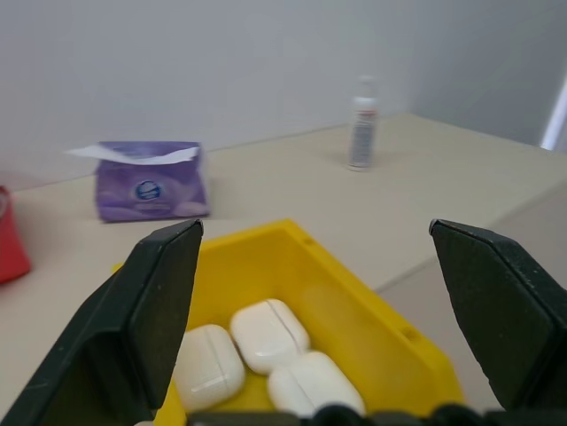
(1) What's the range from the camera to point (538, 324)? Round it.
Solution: 6 centimetres.
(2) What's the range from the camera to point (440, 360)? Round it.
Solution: 14 centimetres.
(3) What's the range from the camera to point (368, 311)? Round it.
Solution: 17 centimetres.
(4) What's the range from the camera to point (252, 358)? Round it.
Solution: 21 centimetres.
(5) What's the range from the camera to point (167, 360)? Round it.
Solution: 7 centimetres.
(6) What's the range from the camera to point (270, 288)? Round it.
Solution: 25 centimetres.
